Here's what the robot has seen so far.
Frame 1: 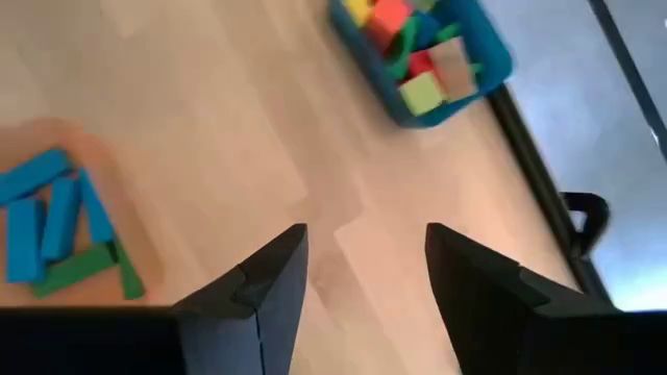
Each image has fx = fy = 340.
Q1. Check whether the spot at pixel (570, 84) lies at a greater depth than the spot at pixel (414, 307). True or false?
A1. true

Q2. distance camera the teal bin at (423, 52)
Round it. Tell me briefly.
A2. The teal bin at (423, 52) lies at roughly 0.36 metres from the camera.

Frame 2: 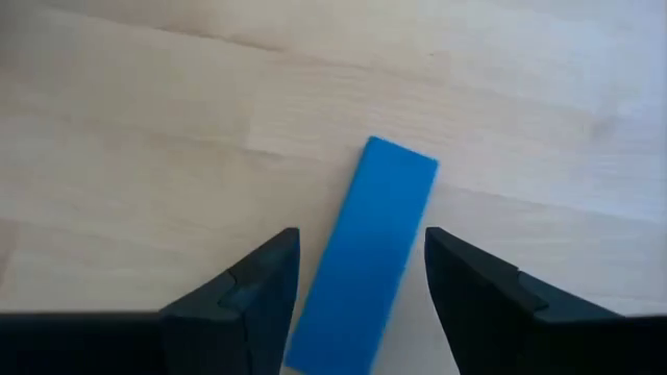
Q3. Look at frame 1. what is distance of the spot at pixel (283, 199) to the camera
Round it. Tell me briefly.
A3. The camera is separated from the spot at pixel (283, 199) by 0.37 metres.

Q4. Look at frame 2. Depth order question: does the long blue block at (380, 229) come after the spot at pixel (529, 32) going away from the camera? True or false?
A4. false

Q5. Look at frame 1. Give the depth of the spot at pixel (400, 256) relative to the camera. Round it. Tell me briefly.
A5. Looking through the camera, the spot at pixel (400, 256) is about 0.39 metres away.

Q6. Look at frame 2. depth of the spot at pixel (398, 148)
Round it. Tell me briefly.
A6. Looking through the camera, the spot at pixel (398, 148) is about 0.14 metres away.

